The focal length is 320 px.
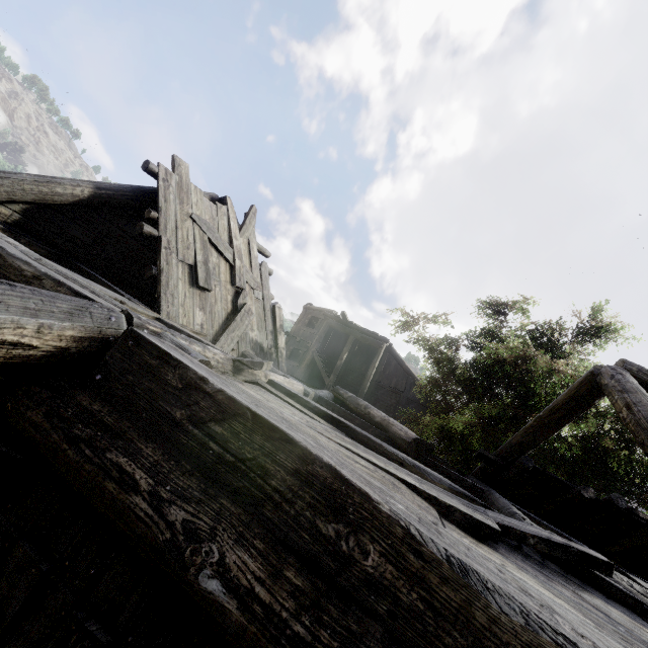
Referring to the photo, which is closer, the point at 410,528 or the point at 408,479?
the point at 410,528

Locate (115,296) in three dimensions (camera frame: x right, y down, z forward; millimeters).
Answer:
(-2815, -377, 4383)

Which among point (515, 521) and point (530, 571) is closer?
point (530, 571)

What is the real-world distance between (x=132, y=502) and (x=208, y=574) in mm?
485

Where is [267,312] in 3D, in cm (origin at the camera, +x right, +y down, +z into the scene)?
(-149, -31, 856)

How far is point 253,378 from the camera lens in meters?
4.15

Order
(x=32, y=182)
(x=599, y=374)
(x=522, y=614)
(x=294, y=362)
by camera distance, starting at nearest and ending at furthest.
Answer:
1. (x=522, y=614)
2. (x=32, y=182)
3. (x=599, y=374)
4. (x=294, y=362)

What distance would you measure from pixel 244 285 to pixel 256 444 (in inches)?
255

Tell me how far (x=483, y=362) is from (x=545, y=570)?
32.0 feet

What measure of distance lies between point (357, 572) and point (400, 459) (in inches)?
99.3

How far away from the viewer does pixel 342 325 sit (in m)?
24.0

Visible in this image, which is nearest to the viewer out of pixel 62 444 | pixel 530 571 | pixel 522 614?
pixel 522 614

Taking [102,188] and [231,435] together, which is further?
[102,188]

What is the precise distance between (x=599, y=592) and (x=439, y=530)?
279 cm

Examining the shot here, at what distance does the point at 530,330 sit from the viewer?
1376 cm

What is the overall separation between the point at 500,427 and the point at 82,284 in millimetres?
10919

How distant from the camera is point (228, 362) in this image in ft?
11.5

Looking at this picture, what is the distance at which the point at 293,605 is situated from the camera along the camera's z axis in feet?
4.37

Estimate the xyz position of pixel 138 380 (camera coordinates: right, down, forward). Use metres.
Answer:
(-1.04, 0.32, 1.82)

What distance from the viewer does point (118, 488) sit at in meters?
1.55

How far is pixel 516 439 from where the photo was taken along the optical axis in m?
7.43

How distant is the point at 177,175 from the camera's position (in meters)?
6.71

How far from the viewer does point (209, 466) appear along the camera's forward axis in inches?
64.2
